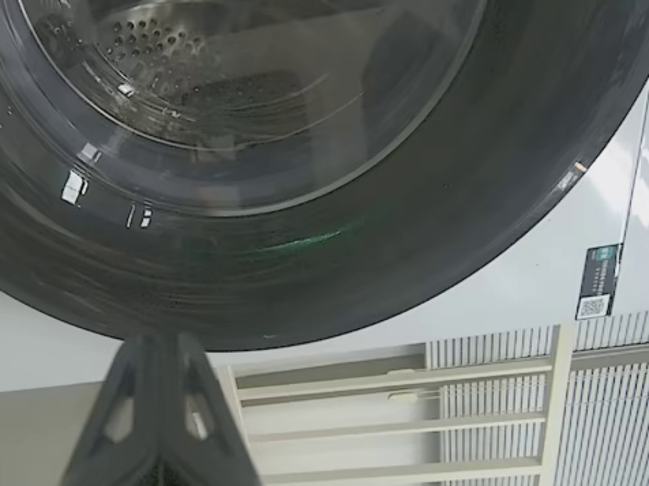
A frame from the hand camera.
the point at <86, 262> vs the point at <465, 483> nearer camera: the point at <86, 262>
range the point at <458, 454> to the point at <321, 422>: 37.4 centimetres
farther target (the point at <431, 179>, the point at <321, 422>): the point at <321, 422>
